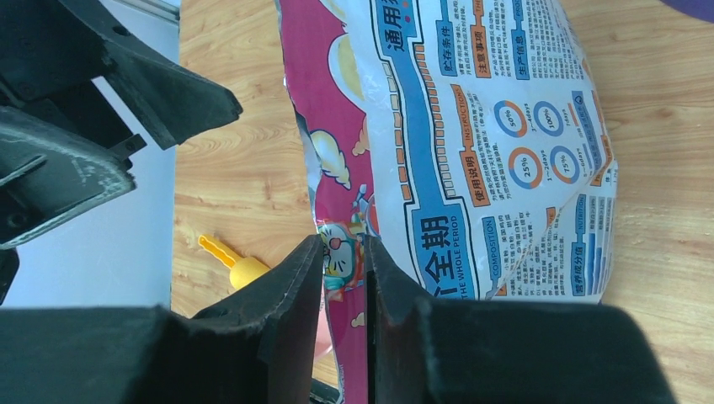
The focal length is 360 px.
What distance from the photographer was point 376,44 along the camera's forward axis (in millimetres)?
172

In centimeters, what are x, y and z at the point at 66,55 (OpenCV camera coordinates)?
(-15.1, -7.6, 18.7)

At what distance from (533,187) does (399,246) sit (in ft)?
0.32

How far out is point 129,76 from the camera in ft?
0.62

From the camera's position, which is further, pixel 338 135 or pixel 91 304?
pixel 91 304

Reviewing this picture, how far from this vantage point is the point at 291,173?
23.11 inches

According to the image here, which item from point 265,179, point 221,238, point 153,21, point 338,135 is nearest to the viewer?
point 338,135

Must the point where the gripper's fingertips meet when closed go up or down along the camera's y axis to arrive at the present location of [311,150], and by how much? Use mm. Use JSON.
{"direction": "up", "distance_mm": 38}

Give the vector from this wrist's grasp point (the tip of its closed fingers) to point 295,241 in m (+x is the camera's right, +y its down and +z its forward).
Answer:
(-0.086, 0.048, 0.431)

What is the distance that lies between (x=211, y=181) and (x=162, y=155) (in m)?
0.23

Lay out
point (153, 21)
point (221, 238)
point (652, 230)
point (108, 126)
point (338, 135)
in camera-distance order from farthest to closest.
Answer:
point (153, 21) → point (221, 238) → point (652, 230) → point (108, 126) → point (338, 135)

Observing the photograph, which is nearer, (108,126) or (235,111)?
(235,111)

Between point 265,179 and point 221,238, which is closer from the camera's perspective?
point 265,179

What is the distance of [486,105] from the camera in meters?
0.20

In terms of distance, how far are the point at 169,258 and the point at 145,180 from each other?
20.1 cm

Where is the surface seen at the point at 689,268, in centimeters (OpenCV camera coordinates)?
(28.1, 5.8, 29.9)

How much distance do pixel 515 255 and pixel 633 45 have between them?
270 millimetres

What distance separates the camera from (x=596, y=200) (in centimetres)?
25.2

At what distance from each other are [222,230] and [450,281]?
1.985 ft

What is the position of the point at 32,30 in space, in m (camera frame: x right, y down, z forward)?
(-0.159, -0.084, 0.178)

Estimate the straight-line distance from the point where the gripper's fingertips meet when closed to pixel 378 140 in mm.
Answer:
50

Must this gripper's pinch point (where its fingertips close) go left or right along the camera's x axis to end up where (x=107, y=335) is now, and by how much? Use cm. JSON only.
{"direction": "left", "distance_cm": 1.7}

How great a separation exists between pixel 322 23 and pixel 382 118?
49mm

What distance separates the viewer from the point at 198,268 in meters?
0.75

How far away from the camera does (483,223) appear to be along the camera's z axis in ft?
0.61

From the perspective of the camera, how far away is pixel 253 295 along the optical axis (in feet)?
0.28

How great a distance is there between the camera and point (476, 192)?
0.614 ft
